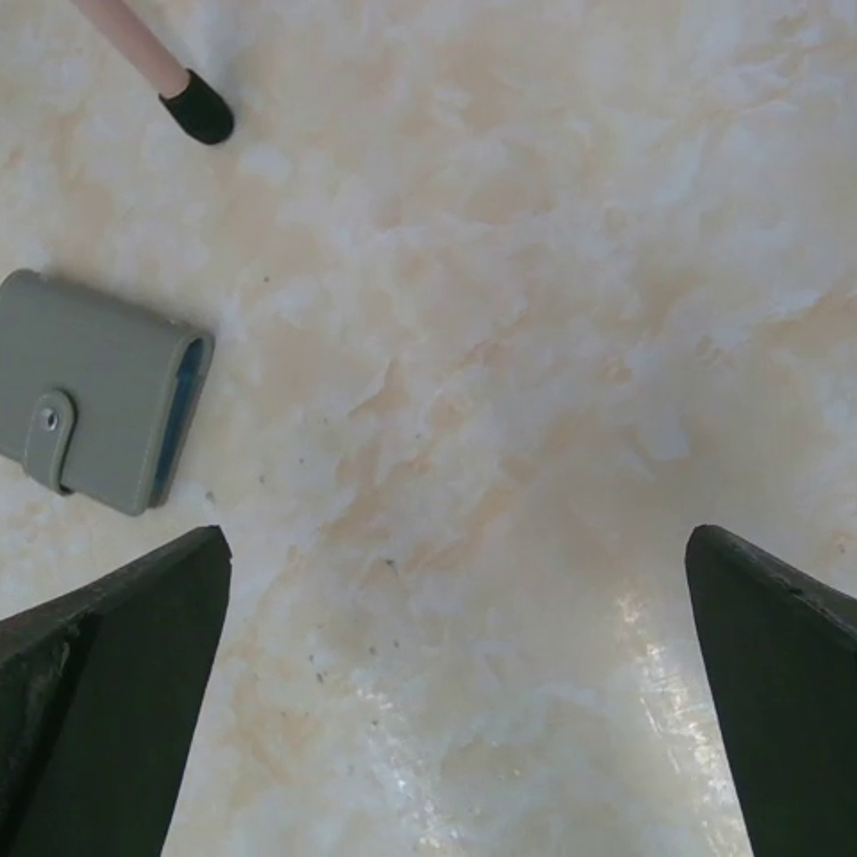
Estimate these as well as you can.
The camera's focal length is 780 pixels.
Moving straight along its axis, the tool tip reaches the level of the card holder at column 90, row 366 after 14.0 cm.
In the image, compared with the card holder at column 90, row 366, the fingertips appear lower.
